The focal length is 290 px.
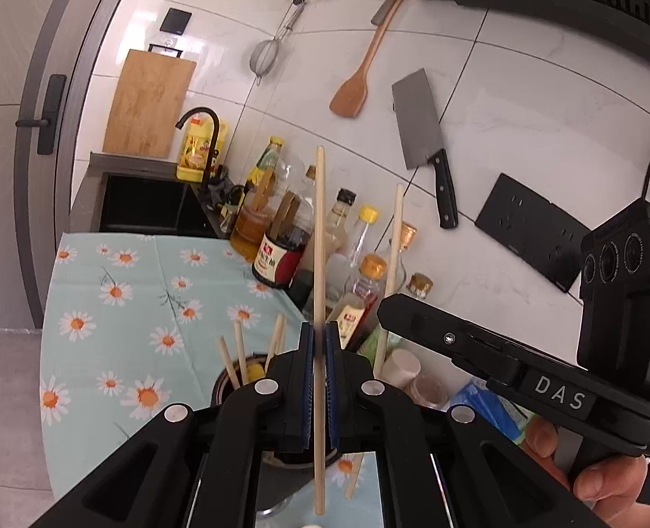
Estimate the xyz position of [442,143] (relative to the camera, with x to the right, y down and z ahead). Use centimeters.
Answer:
(18.4, -18.8, 39.9)

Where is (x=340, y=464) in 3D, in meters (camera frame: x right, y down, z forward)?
(0.021, 0.260, 0.310)

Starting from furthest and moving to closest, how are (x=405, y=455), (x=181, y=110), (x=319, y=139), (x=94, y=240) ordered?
(x=181, y=110)
(x=319, y=139)
(x=94, y=240)
(x=405, y=455)

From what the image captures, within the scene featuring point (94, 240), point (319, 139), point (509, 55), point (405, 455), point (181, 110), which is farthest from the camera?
point (181, 110)

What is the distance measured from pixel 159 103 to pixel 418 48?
0.806m

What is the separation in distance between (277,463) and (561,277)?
37.7 cm

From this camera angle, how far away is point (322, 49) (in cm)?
62.7

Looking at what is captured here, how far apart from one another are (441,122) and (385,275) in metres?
0.271

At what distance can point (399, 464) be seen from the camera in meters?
0.051

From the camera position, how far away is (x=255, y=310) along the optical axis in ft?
1.692

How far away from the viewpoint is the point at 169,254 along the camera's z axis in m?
0.540

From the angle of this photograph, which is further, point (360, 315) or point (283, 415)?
point (360, 315)

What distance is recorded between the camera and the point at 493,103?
341 millimetres

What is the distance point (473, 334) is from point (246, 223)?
594 millimetres

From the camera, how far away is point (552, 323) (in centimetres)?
29.5

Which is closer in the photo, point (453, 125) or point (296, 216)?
point (453, 125)

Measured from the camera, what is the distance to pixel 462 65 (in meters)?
0.367

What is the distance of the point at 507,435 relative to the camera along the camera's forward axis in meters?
0.280

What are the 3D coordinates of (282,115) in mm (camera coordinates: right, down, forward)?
(-122, -427, 754)

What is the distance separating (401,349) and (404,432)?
0.391 m

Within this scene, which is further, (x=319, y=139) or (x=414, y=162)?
(x=319, y=139)

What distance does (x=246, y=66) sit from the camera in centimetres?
84.6

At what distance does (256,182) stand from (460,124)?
0.492 metres
